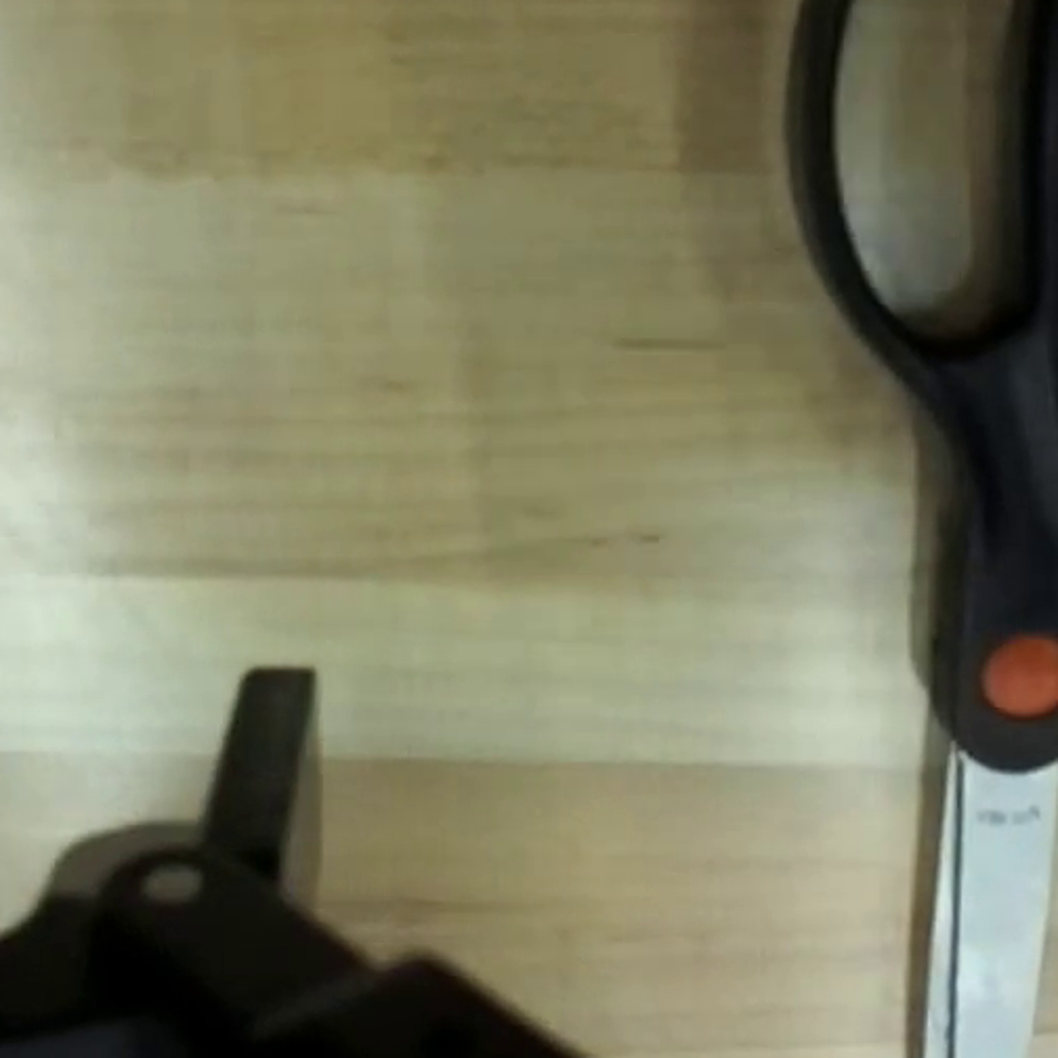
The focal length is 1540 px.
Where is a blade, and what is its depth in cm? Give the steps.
Pixel: (993, 884)
Opposite edges: (933, 918), (1044, 929)
Size in the image = √((1044 − 933)² + (929 − 918)²) = 112 px
Real size ≈ 1.5 cm
Depth = focal length × real size ÷ size in the image = 1540 × 1.5 ÷ 112 = 20.6 cm
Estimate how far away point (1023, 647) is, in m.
0.195
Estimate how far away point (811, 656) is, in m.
0.207
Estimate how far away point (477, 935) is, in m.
0.225
